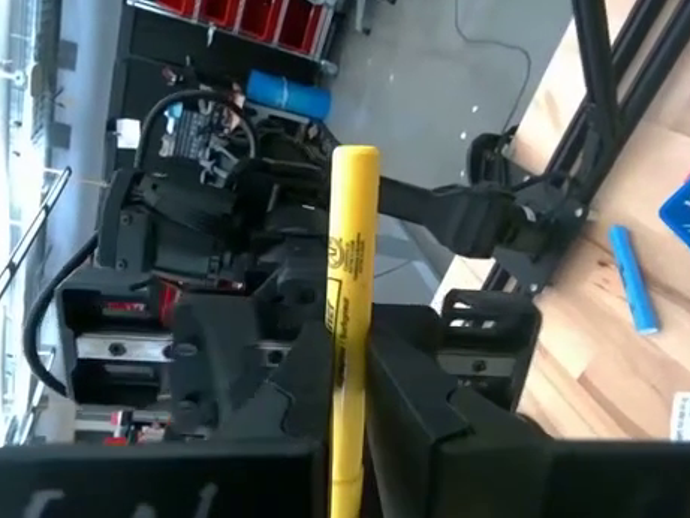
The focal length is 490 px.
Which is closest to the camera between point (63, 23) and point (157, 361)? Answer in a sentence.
I'd say point (157, 361).
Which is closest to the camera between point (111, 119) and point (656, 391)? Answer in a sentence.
I'd say point (656, 391).
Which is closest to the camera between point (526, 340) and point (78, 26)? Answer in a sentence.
I'd say point (526, 340).
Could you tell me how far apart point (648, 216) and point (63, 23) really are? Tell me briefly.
Around 193.0 in, point to point.
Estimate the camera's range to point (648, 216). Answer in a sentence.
It's about 21.2 in away.
